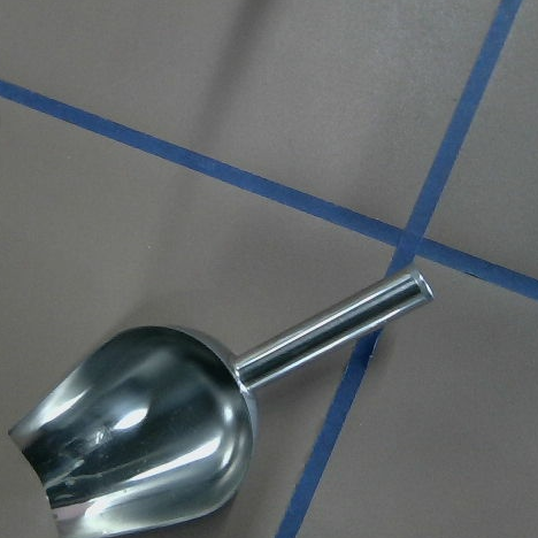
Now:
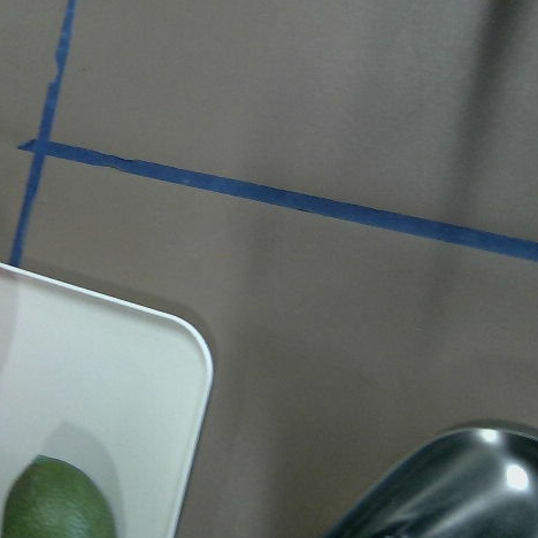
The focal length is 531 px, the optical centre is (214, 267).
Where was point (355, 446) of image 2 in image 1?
[78, 352]
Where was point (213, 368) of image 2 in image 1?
out of view
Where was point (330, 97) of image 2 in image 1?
[110, 18]
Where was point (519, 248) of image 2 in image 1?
[246, 181]
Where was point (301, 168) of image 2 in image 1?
[73, 81]
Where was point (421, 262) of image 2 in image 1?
[163, 183]
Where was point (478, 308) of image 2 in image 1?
[205, 232]
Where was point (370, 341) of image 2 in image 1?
[107, 253]
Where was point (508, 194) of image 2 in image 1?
[246, 131]
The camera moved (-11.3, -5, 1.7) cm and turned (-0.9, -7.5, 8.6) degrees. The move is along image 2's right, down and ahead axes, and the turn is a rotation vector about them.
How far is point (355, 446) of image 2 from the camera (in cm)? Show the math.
Match in image 1: (78, 352)
Lens distortion: small
With the camera's turn undone = (78, 352) rotated by (0.9, 7.5, -8.6) degrees = (163, 355)
Shift in x = 163 − 355 = -192 px
Pixels from centre = 163 − 214 = -51 px
Depth = (focal length × move right − pixels from centre × move ahead) / shift = (531 × (-11.3) − (-51) × 1.7) / (-192) = (-6000.3 − (-86.7)) / (-192) = -5913.6 / (-192) = 30.8 cm
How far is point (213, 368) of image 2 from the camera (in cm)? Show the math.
Match in image 1: out of view, so can't triangulate
Estimated depth ≈ 33.4 cm
